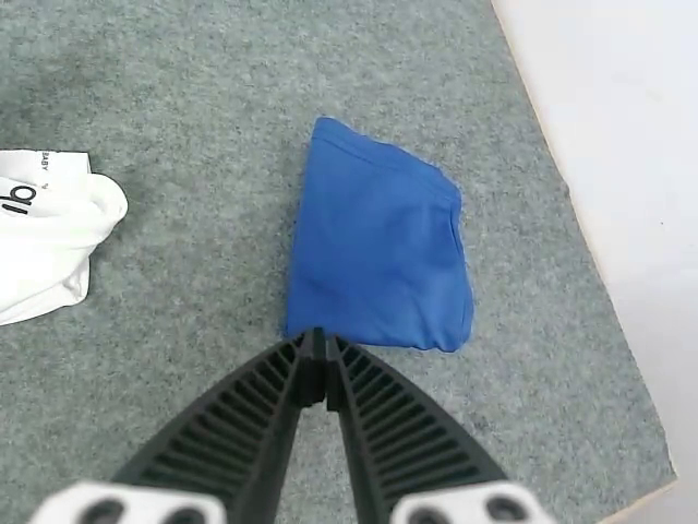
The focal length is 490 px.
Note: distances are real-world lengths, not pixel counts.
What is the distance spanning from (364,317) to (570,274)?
23.8 centimetres

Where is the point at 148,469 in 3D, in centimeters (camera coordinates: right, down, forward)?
(-3.5, 3.4, 8.1)

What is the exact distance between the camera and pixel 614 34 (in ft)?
1.499

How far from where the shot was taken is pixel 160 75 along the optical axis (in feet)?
1.233

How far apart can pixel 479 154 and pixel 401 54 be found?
0.411ft

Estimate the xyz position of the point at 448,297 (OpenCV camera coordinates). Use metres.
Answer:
(0.069, 0.027, 0.380)

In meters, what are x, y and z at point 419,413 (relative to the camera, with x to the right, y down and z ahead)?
(0.012, 0.031, 0.100)

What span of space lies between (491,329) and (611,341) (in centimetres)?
13.9

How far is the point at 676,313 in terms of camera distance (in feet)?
1.452

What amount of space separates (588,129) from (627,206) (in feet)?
0.288

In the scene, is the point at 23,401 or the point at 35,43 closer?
the point at 23,401

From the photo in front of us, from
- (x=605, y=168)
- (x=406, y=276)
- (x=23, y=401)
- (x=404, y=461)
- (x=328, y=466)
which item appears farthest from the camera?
(x=605, y=168)

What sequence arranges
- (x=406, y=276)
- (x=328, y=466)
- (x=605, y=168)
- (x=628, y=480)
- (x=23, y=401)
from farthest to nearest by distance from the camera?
(x=605, y=168)
(x=628, y=480)
(x=406, y=276)
(x=328, y=466)
(x=23, y=401)

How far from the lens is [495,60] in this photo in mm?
540

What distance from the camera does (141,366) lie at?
306mm

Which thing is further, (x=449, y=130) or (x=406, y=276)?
(x=449, y=130)

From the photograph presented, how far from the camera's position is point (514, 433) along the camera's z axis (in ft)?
1.304

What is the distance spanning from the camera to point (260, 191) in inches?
14.86

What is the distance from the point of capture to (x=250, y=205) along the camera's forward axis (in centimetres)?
37.1

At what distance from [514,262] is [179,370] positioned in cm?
30.4

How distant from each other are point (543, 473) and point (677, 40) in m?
0.373

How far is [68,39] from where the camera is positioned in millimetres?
356

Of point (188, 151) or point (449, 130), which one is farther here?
point (449, 130)
